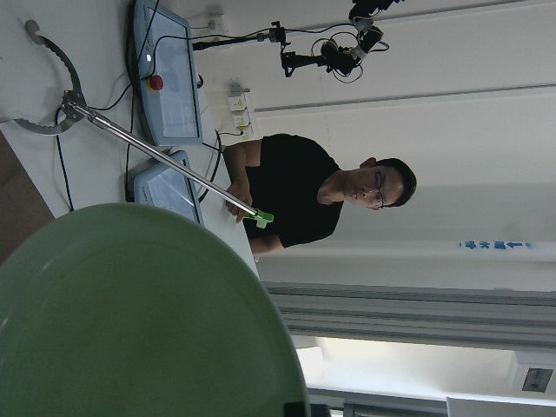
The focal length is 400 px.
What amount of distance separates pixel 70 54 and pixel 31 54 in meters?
0.082

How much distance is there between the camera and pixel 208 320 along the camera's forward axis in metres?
0.221

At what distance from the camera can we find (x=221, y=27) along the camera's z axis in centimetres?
218.3

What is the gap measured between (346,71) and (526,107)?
1607mm

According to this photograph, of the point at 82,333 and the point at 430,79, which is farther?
the point at 430,79

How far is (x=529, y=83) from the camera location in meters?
2.015

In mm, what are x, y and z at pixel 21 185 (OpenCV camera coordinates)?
(-284, -27, 444)

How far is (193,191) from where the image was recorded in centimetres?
96.7

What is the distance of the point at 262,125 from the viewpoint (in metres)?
2.479

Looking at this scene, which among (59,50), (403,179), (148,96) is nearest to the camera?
(59,50)

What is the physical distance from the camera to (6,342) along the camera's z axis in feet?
0.635

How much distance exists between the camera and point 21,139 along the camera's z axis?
1.833ft

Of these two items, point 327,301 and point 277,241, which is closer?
point 327,301

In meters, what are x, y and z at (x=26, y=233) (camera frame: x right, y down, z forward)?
(-0.282, 0.026, 0.451)

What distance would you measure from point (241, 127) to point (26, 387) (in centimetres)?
237.3

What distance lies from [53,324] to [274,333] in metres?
0.115

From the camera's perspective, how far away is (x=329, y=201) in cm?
155.5

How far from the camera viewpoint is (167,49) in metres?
0.875

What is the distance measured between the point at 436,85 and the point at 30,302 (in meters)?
2.259

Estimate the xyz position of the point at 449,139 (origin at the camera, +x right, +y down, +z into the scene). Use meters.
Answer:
(0.956, -0.394, 2.247)

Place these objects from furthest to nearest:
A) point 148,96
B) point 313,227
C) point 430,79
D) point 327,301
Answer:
point 430,79, point 313,227, point 148,96, point 327,301

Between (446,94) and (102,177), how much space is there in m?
1.945

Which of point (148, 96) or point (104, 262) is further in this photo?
point (148, 96)
